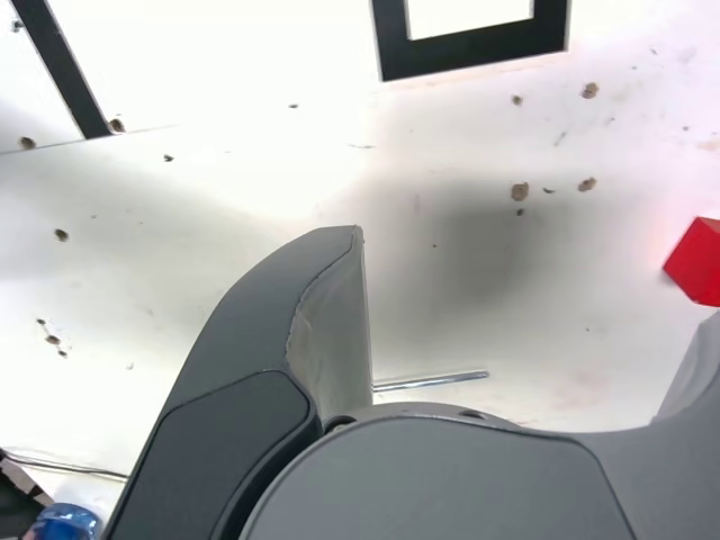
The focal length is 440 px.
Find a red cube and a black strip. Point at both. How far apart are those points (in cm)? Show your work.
Red cube: at (693, 263), depth ≈ 26.7 cm
Black strip: at (86, 106), depth ≈ 26.2 cm
Offset across the image ≈ 38.2 cm
Depth offset = 26.7 − 26.2 = 0.5 cm
Straight-line distance = √(offset across the image² + depth offset²) = √(38.2² + 0.5²) = 38.2 cm
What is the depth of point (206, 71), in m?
0.246
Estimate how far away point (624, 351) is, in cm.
33.7
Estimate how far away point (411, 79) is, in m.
0.241
